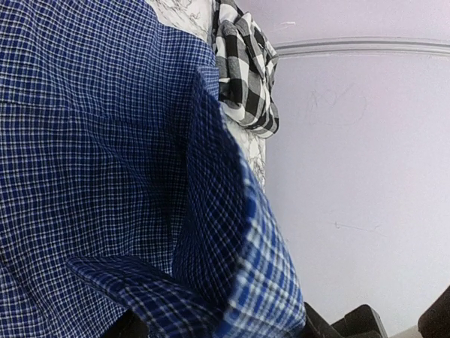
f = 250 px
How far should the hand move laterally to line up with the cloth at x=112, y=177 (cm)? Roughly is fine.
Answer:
9 centimetres to the left
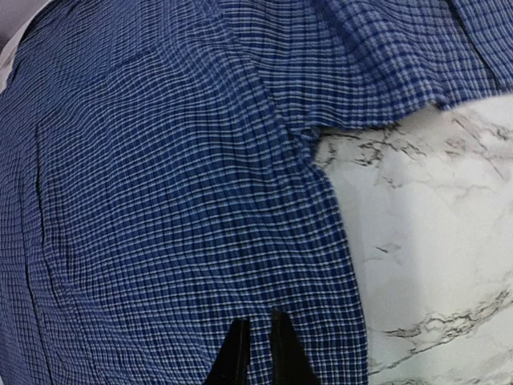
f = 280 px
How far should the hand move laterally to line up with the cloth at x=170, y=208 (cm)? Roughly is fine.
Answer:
5 centimetres to the left
